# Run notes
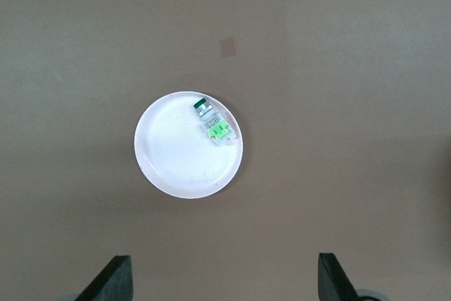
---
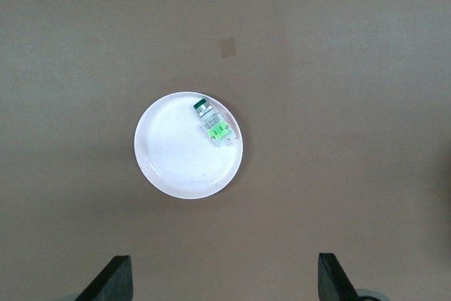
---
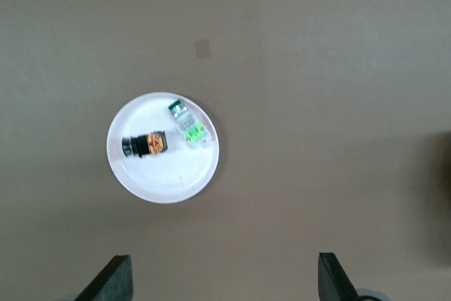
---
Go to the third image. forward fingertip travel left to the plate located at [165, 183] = 0.385 m
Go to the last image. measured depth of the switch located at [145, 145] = 0.514 m
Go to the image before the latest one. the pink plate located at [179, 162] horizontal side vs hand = left
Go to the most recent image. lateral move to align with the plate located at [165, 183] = 0.134 m to the left
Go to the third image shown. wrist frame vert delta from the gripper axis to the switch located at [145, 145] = 0.024 m up
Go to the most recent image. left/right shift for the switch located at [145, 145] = 0.156 m to the left
